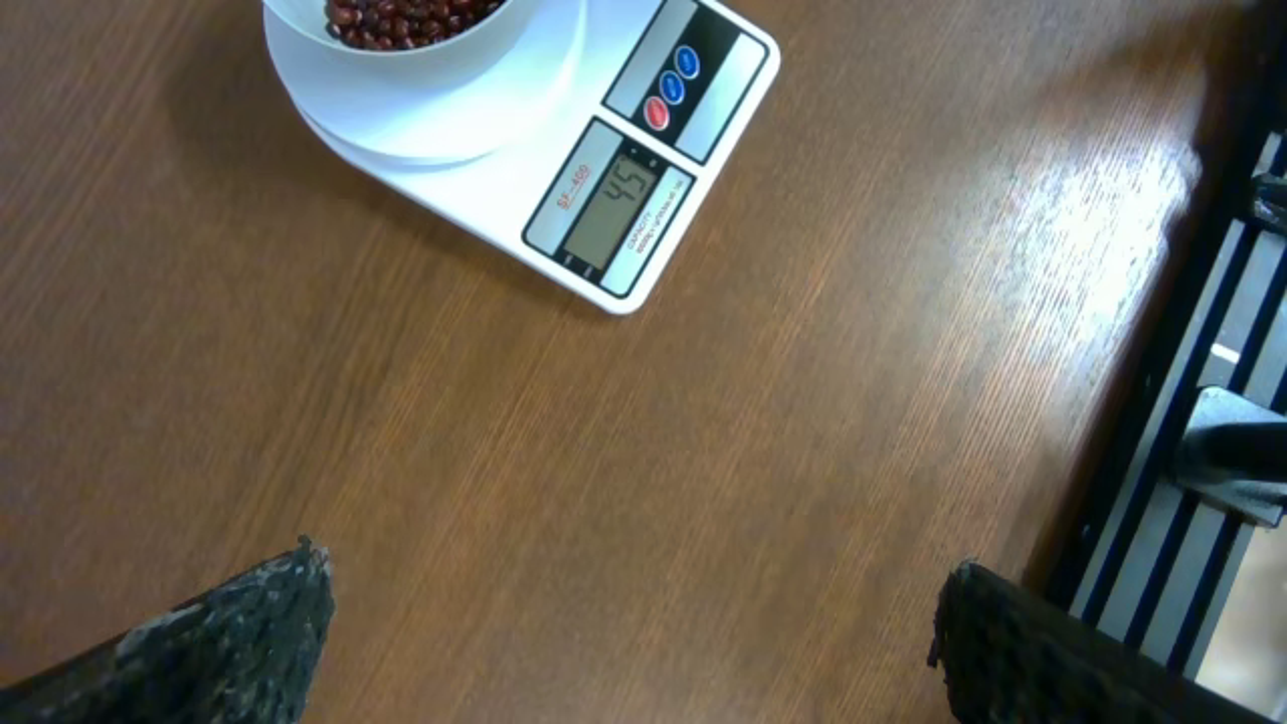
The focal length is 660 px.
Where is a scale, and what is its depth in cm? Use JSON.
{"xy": [560, 151], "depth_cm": 29.7}
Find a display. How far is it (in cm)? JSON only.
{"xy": [628, 184], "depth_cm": 30.0}
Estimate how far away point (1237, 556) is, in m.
0.29
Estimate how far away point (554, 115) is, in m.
0.30
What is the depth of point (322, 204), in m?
0.32
